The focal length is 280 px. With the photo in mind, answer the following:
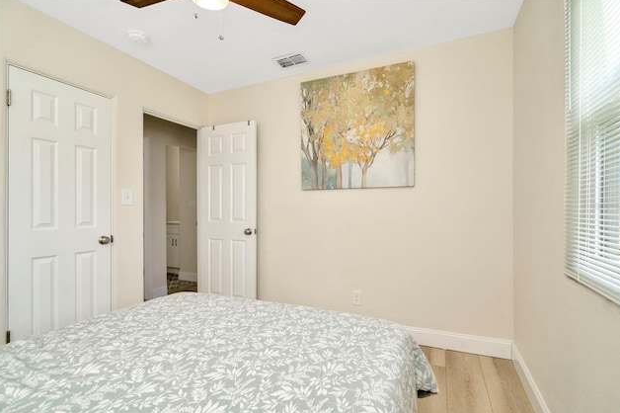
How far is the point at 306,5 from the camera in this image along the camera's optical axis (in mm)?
1861

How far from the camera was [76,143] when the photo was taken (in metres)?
2.10

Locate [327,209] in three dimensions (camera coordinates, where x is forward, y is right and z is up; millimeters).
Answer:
(2701, 167, -32)

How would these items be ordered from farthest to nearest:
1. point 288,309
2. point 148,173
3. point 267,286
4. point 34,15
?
point 148,173, point 267,286, point 34,15, point 288,309

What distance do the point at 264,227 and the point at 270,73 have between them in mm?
1570

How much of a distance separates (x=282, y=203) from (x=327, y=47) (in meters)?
1.47

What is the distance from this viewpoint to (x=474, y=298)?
2.20 m

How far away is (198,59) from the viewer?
2560 millimetres

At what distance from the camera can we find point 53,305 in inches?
77.5

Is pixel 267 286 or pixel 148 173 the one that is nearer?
pixel 267 286

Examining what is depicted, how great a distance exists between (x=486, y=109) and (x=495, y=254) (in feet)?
3.66

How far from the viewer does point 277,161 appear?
2921 millimetres

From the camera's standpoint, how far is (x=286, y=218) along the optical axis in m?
2.89

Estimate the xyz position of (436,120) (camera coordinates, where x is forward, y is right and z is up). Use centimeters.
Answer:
(230, 104, 71)

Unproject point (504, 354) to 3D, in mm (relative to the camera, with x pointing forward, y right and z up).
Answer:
(2108, 1461, -1104)

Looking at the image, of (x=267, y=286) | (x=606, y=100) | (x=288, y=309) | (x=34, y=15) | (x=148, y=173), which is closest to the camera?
(x=606, y=100)

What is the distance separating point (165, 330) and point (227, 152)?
2.07 metres

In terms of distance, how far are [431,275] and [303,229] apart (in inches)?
48.1

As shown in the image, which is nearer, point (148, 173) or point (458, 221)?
point (458, 221)

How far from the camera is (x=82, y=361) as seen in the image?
1023 mm

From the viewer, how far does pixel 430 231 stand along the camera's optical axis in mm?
2327

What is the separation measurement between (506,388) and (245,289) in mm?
2232

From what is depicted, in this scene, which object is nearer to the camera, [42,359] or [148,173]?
[42,359]
